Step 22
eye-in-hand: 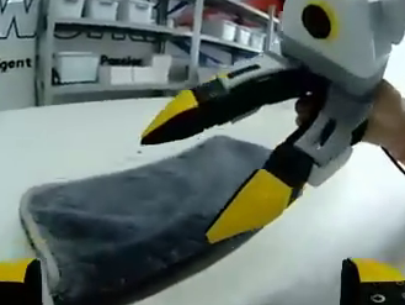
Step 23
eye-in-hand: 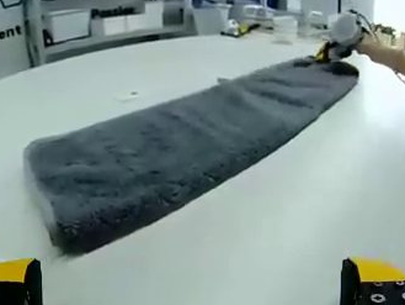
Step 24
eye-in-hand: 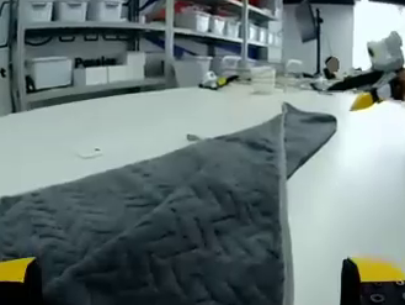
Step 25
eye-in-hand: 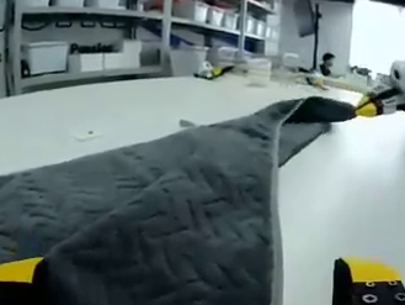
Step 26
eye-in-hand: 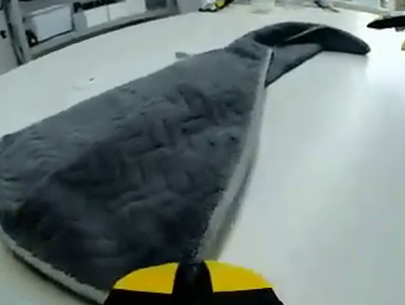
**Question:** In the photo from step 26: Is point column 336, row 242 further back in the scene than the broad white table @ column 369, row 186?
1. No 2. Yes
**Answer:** 1

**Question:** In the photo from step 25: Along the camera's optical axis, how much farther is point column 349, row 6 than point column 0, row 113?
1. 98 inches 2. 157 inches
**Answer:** 2

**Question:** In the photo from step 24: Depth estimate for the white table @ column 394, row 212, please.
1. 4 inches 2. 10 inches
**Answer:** 2

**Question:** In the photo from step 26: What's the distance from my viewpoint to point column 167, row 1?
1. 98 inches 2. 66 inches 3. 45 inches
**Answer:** 1

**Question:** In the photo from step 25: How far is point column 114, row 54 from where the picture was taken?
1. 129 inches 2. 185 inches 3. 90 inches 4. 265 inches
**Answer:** 3

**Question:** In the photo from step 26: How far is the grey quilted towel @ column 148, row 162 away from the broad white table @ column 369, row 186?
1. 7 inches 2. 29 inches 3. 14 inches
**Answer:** 1

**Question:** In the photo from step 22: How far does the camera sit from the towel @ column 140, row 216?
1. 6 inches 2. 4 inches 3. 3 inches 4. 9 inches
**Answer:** 4

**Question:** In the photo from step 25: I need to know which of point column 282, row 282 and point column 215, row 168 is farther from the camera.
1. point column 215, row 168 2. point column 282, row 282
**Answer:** 1

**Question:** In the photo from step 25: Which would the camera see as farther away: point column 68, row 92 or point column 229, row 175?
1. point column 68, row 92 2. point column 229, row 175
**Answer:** 1

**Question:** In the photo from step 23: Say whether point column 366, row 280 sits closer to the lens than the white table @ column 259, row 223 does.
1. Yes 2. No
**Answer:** 1

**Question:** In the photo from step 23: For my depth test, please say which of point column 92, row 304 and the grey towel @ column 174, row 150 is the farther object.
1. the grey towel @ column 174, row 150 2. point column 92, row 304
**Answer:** 1

